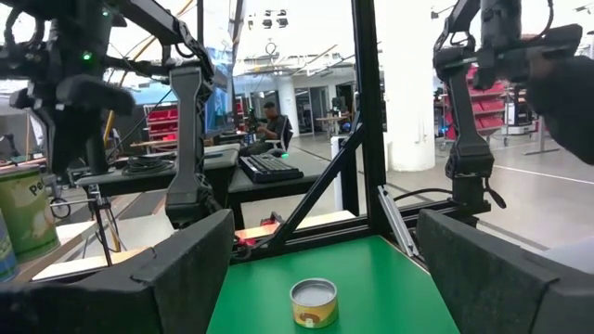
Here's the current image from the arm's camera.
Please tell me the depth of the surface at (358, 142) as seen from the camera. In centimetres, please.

Its depth is about 58.9 centimetres.

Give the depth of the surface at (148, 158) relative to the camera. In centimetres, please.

95.8 centimetres, roughly.

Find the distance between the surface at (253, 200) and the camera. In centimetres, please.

94.2 centimetres or so.

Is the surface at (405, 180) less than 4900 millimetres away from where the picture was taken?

yes

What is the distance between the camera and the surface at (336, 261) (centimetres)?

Estimated at 54.0 centimetres.

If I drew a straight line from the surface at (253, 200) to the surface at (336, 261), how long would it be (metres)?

They're about 0.458 metres apart.

